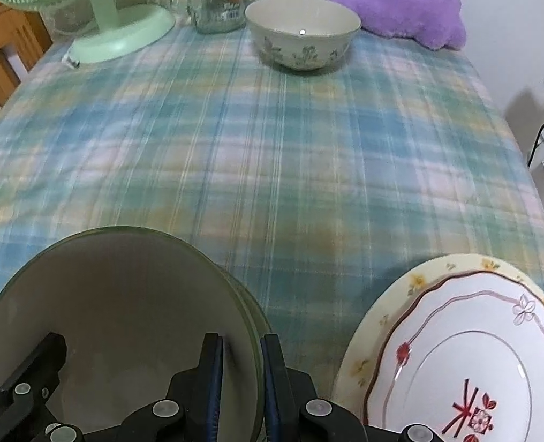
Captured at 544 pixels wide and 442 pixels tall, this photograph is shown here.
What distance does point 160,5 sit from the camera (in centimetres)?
47.9

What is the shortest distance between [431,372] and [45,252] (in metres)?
0.224

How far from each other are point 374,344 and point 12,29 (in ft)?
2.495

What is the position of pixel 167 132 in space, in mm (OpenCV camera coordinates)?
(-99, -89, 303)

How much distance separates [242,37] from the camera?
0.404 meters

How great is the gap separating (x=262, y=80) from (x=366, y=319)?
0.917 ft

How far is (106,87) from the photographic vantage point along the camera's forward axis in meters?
0.351

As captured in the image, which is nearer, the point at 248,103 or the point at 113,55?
the point at 248,103

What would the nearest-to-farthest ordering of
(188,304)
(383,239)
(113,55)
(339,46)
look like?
(188,304)
(383,239)
(339,46)
(113,55)

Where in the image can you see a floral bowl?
(303, 34)

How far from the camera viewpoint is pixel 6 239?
0.783 feet

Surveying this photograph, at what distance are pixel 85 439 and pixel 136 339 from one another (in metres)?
0.090

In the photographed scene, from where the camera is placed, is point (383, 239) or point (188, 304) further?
point (383, 239)

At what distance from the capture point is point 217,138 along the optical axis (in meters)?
0.298

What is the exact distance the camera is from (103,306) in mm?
138

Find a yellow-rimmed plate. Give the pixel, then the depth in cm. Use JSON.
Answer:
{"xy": [418, 280], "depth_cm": 18.8}

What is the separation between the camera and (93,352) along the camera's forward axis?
14.1 cm

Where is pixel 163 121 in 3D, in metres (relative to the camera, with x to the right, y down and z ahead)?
(-0.107, -0.103, 0.311)

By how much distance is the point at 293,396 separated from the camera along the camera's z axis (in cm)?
7.9
